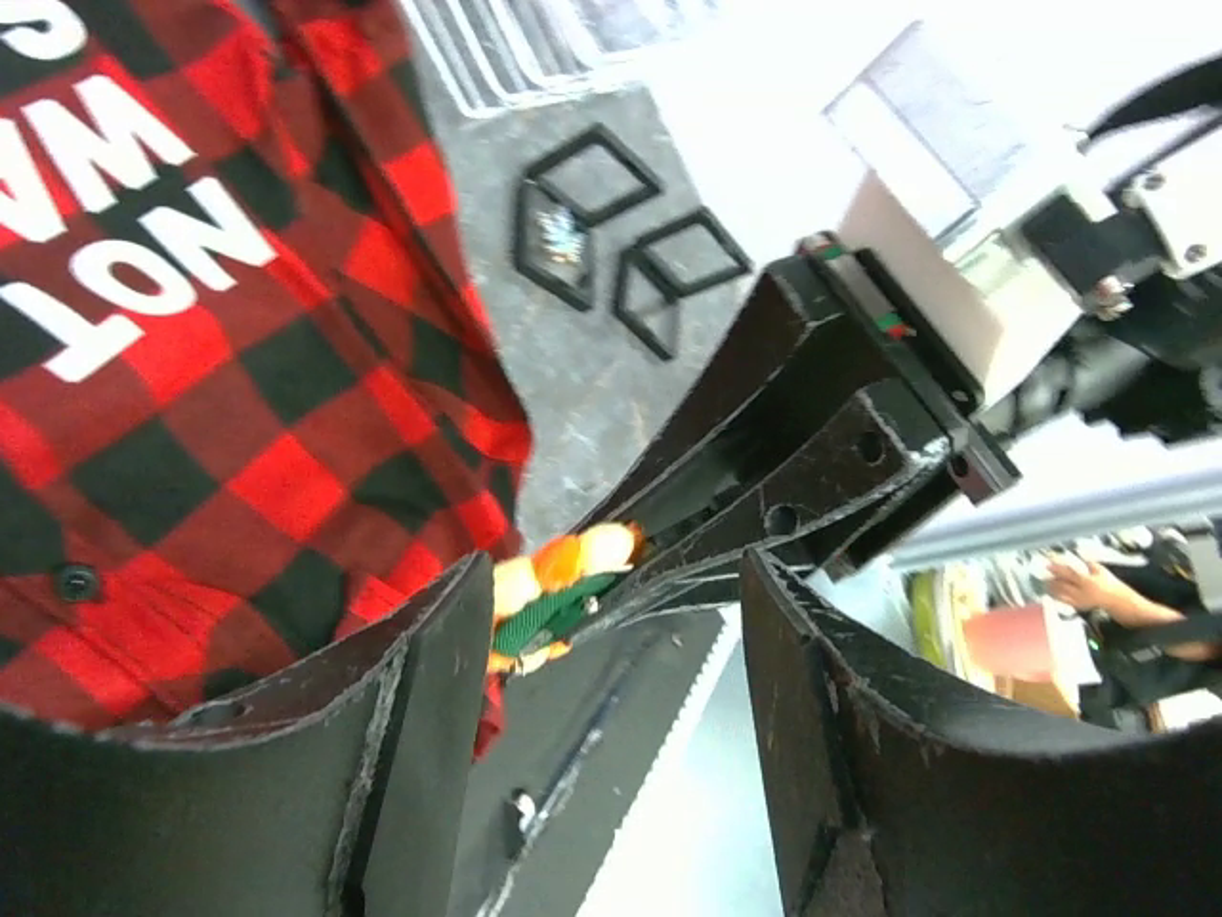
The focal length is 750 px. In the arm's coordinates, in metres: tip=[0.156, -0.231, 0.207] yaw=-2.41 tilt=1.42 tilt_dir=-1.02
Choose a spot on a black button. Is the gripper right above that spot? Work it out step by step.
Black button: pixel (79, 583)
Going straight down, the gripper lands at: (200, 669)
Gap right in the picture ≈ -0.042 m
Gap up in the picture ≈ 0.022 m
Picture right, in the arm's axes = (cos(yaw), sin(yaw)) = (cos(-2.41), sin(-2.41)) = (-0.744, -0.668)
Picture up, in the arm's axes = (-sin(yaw), cos(yaw)) = (0.668, -0.744)
Move = gap right × picture right + gap up × picture up = -0.042 × (-0.744, -0.668) + 0.022 × (0.668, -0.744) = (0.046, 0.012) m
Goal = tip + move = (0.156, -0.231) + (0.046, 0.012) = (0.202, -0.219) m
Length of the move = √(0.046² + 0.012²) = 0.048 m
Lined up (within 0.02 m)? 0.048 ≥ 0.02, so no
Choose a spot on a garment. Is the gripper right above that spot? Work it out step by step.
Garment: pixel (264, 419)
Going straight down, the gripper lands at: (200, 669)
Gap right in the picture ≈ 0.002 m
Gap up in the picture ≈ 0.101 m
Picture right, in the arm's axes = (cos(yaw), sin(yaw)) = (cos(-2.41), sin(-2.41)) = (-0.744, -0.668)
Picture up, in the arm's axes = (-sin(yaw), cos(yaw)) = (0.668, -0.744)
Move = gap right × picture right + gap up × picture up = 0.002 × (-0.744, -0.668) + 0.101 × (0.668, -0.744) = (0.066, -0.076) m
Goal = tip + move = (0.156, -0.231) + (0.066, -0.076) = (0.222, -0.307) m
Length of the move = √(0.066² + (-0.076)²) = 0.101 m
Lined up (within 0.02 m)? 0.101 ≥ 0.02, so no
